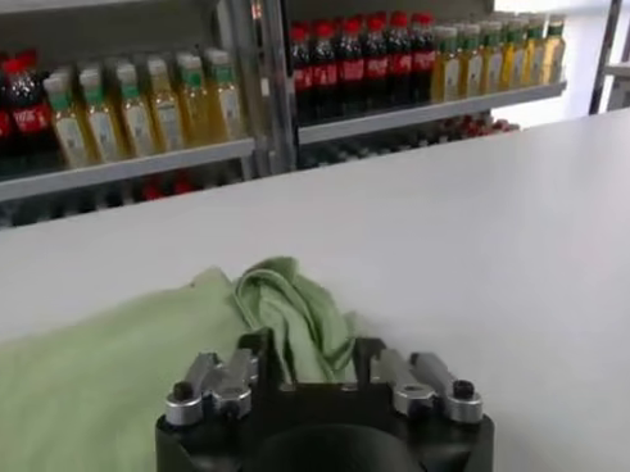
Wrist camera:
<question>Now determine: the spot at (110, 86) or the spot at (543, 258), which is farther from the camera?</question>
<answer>the spot at (110, 86)</answer>
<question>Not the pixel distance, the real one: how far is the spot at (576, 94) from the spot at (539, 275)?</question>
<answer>2.293 m</answer>
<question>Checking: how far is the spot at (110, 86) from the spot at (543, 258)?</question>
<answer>0.944 m</answer>
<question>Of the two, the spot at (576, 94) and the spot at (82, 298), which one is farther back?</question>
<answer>the spot at (576, 94)</answer>
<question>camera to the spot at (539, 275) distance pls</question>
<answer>0.321 m</answer>
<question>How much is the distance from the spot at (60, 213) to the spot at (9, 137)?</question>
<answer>0.289 m</answer>
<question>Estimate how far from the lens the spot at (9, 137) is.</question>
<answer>0.851 m</answer>
